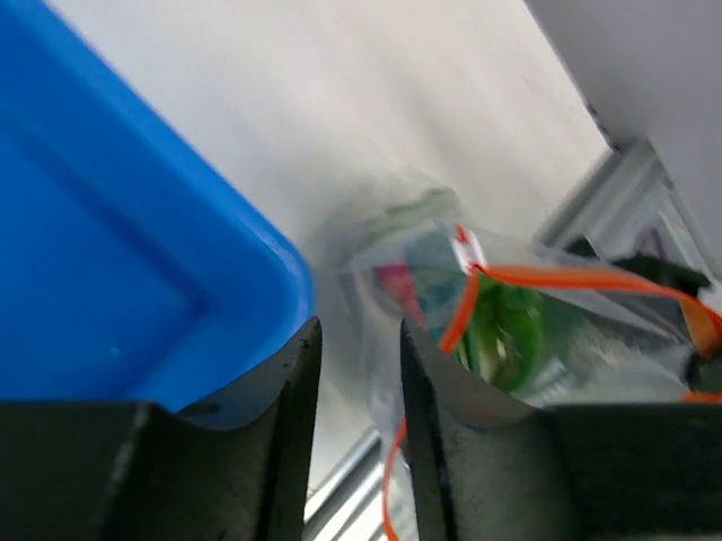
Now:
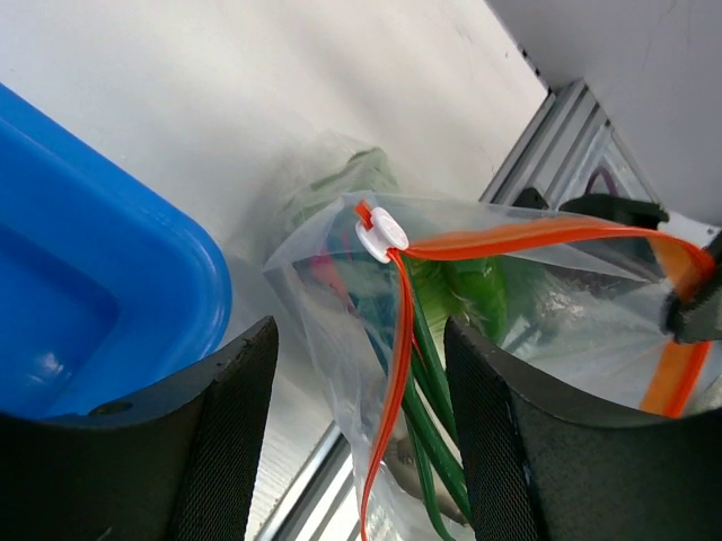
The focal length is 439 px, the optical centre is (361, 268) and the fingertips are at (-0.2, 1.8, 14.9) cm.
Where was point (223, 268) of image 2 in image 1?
[307, 274]
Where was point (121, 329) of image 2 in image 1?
[206, 318]
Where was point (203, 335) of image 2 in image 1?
[286, 329]
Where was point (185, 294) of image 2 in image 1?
[276, 294]
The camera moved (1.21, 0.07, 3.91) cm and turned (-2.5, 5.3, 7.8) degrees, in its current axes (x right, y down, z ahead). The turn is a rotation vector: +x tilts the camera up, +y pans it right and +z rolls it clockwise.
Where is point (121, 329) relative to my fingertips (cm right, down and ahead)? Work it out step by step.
Match in image 1: (206, 318)
Lens distortion: small
Corrected for the turn = (206, 318) rotated by (2.5, -5.3, -7.8) degrees = (167, 324)
Parallax in x = 167 - 121 = 46 px
Pixels from centre = 167 - 361 = -194 px
Depth = (focal length · move right - pixels from centre · move ahead) / parallax = (439 · 1.21 - (-194) · 3.91) / 46 = (531.19 - (-758.54)) / 46 = 1289.73 / 46 = 28.0 cm
Right of the camera = (x - centre x) · depth / focal length = (121 - 361) · 28.0 / 439 = -15.3 cm
Down from the camera = (y - centre y) · depth / focal length = (329 - 268) · 28.0 / 439 = 3.9 cm
From the fingertips = (right, down, depth) - fingertips = (-15.3, 3.9, 28.0) - (-0.2, 1.8, 14.9) = (-15.1, 2.1, 13.1) cm
Between the fingers? no
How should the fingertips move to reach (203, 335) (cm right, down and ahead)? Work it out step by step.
Match in image 1: (286, 329)
Lens distortion: small
Corrected for the turn = (286, 329) rotated by (2.5, -5.3, -7.8) degrees = (252, 323)
Parallax in x = 252 - 203 = 49 px
Pixels from centre = 252 - 361 = -109 px
Depth = (focal length · move right - pixels from centre · move ahead) / parallax = (439 · 1.21 - (-109) · 3.91) / 49 = (531.19 - (-426.19)) / 49 = 957.38 / 49 = 19.5 cm
Right of the camera = (x - centre x) · depth / focal length = (203 - 361) · 19.5 / 439 = -7.0 cm
Down from the camera = (y - centre y) · depth / focal length = (335 - 268) · 19.5 / 439 = 3.0 cm
From the fingertips = (right, down, depth) - fingertips = (-7.0, 3.0, 19.5) - (-0.2, 1.8, 14.9) = (-6.8, 1.2, 4.6) cm
Between the fingers? no
